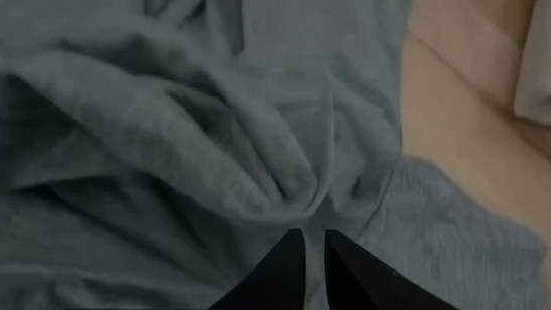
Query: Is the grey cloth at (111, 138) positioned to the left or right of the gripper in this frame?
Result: left
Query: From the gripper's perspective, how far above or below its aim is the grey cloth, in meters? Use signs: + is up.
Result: 0.024
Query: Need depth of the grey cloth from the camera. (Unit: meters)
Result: 0.143
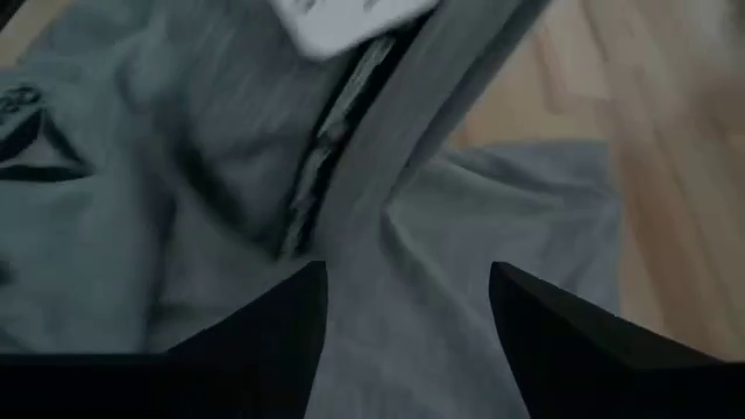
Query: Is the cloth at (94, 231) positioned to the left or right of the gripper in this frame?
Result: left
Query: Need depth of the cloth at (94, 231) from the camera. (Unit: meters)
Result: 0.183
